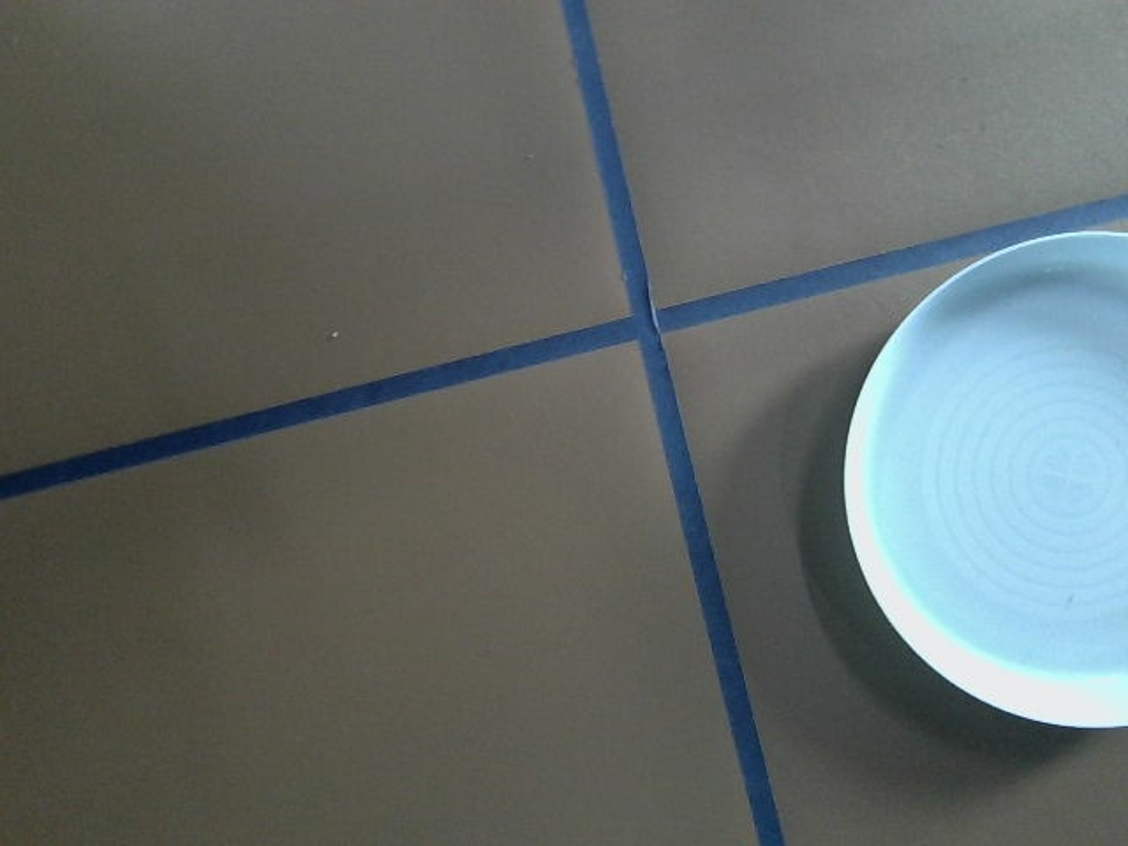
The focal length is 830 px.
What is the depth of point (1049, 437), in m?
0.332
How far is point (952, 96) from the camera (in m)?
0.343
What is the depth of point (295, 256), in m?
0.359
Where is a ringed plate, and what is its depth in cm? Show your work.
Location: (1012, 474)
Opposite edges: (986, 258), (986, 704)
Apparent size = 704 - 258 = 446 px
Real size ~ 17.4 cm
Depth = focal length * real size / apparent size = 830 * 17.4 / 446 = 32.4 cm
